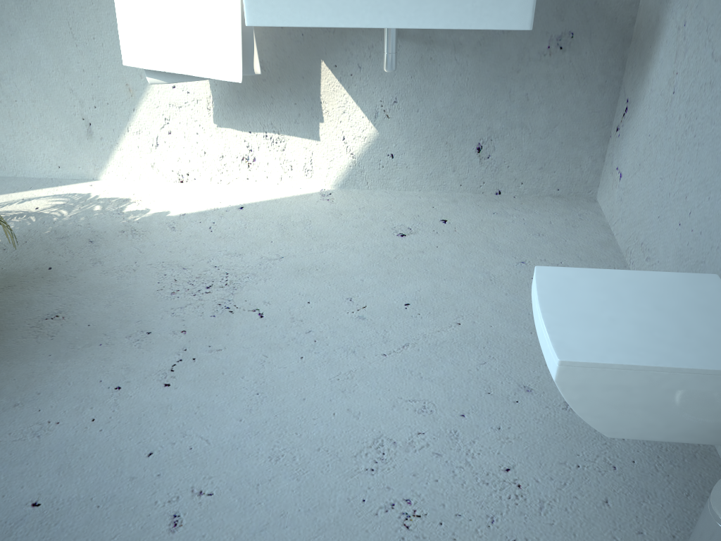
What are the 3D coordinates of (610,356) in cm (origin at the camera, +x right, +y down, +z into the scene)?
(41, 14, 102)

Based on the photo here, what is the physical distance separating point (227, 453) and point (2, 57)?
71.9 inches

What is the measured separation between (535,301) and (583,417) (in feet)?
0.73

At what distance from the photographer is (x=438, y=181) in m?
2.40

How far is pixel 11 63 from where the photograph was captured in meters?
2.31

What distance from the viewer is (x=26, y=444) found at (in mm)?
1386

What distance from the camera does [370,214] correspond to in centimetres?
228

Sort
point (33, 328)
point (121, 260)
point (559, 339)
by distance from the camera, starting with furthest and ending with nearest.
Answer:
point (121, 260) > point (33, 328) > point (559, 339)

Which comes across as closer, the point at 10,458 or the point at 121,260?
the point at 10,458

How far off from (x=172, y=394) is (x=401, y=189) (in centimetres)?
127

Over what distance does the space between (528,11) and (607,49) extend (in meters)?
0.56

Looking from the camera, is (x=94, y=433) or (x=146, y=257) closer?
(x=94, y=433)

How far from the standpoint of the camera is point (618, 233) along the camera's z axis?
2.09 meters

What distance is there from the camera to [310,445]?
1379 mm

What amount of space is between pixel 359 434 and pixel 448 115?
4.26 ft

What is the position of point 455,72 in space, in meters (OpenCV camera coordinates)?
(0.33, -0.69, 2.17)

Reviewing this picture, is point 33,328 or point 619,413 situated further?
point 33,328

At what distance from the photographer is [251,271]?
1.97 m

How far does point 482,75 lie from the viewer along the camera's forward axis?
2.16 meters

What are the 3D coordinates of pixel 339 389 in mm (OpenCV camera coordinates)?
(-51, 291, 1523)

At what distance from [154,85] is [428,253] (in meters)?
1.19

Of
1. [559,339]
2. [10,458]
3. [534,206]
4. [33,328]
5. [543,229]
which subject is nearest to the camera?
[559,339]

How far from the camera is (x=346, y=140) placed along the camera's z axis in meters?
2.34
